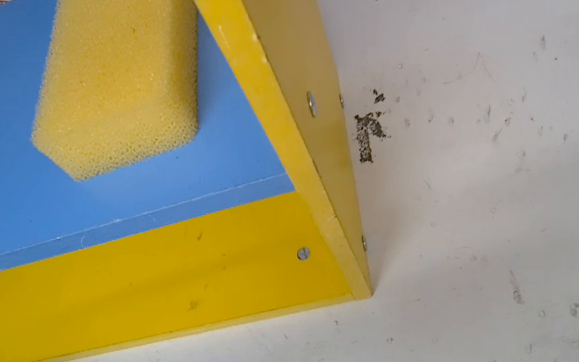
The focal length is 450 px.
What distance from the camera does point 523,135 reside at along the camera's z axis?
32.4 centimetres

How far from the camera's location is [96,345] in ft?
1.103

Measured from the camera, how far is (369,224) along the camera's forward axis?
1.072ft

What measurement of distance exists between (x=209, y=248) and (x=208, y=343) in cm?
6.8

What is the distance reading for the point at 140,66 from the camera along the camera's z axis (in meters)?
0.210

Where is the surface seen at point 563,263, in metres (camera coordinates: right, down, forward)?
(0.171, 0.048, 0.267)

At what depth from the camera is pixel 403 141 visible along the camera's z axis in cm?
35.5

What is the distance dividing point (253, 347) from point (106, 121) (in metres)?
0.175

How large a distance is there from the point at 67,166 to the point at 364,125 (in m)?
0.230

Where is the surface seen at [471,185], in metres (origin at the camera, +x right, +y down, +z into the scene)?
(0.130, 0.004, 0.316)

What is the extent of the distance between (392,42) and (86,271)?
0.320 metres

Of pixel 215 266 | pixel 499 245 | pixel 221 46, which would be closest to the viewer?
pixel 221 46

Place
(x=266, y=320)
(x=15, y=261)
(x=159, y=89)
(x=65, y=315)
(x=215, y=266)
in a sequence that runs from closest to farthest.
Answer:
1. (x=159, y=89)
2. (x=15, y=261)
3. (x=266, y=320)
4. (x=215, y=266)
5. (x=65, y=315)

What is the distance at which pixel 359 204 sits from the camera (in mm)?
338

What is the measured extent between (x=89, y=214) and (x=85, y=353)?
0.179m

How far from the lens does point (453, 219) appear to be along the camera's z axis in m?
0.308

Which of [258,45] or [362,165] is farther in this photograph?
[362,165]

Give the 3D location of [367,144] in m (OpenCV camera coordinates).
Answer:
(0.063, -0.025, 0.365)

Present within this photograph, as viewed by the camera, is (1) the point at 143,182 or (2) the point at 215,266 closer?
(1) the point at 143,182

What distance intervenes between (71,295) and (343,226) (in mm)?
257

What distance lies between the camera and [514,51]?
366 millimetres

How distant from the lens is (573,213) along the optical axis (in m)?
0.282
